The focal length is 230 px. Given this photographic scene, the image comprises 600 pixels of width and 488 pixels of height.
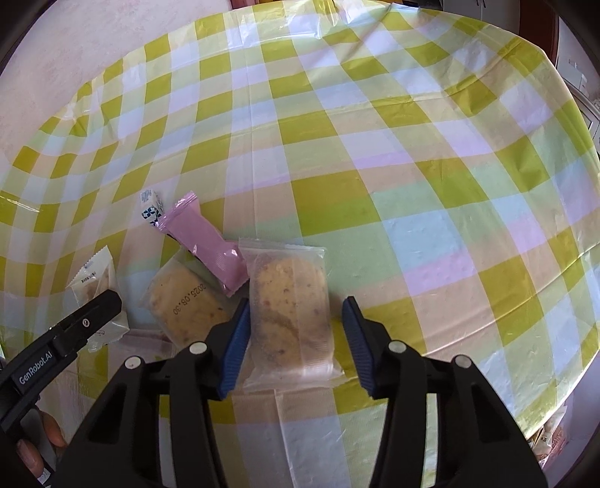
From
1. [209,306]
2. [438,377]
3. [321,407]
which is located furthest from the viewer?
[209,306]

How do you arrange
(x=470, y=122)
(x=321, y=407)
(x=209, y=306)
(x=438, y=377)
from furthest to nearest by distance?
(x=470, y=122)
(x=209, y=306)
(x=321, y=407)
(x=438, y=377)

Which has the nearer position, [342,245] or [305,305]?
[305,305]

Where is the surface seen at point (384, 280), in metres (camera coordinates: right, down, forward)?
(0.052, 0.020, 0.134)

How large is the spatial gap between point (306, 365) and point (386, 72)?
1.167ft

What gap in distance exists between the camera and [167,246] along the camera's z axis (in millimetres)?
170

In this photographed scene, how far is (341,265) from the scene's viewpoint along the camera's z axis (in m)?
0.143

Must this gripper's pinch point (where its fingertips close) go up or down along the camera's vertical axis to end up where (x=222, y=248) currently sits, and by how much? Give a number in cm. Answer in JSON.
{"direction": "up", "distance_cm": 3.6}

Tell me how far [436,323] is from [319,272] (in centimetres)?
7.8

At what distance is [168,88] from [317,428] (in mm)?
495

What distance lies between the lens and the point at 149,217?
173mm

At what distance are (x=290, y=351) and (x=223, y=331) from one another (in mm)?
34

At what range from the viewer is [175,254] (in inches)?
6.45

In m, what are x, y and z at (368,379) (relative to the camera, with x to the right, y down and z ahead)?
(0.025, 0.048, 0.071)

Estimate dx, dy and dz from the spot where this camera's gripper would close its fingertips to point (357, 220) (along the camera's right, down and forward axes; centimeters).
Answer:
(4.0, -5.5, 2.9)

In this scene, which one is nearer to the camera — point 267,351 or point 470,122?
point 267,351

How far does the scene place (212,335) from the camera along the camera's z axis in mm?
84

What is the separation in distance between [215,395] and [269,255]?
77 millimetres

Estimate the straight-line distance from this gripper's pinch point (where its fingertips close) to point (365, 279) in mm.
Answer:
43

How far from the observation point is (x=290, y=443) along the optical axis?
0.301 feet

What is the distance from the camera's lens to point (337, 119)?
0.742 feet

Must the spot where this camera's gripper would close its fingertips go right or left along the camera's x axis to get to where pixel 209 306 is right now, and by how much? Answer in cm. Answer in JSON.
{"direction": "left", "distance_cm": 5.3}

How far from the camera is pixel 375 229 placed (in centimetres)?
15.3

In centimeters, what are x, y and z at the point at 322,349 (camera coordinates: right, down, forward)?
(1.1, 4.9, 10.3)

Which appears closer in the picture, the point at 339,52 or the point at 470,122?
the point at 470,122

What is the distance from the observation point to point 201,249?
13.9 centimetres

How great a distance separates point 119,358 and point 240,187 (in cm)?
17.8
